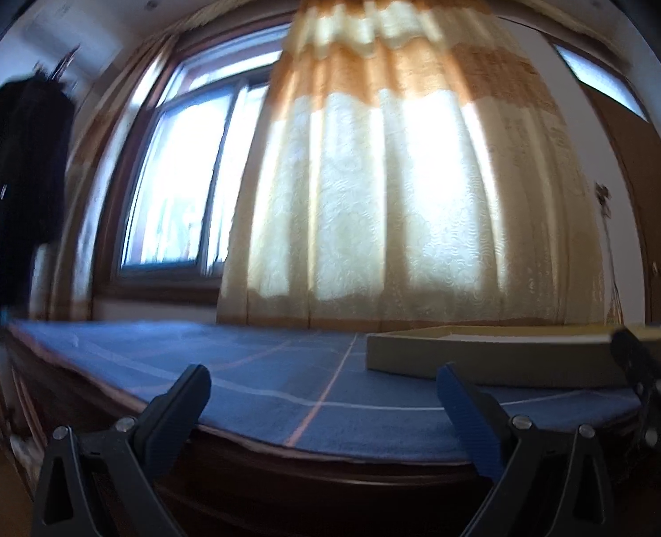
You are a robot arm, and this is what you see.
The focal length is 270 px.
Say the depth of the spot at pixel (504, 165).
approx. 60.8cm
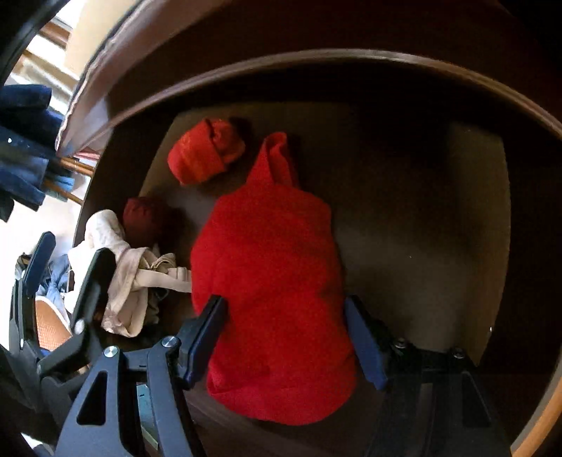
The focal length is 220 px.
Say the depth of the spot at pixel (261, 330).
approx. 10.0cm
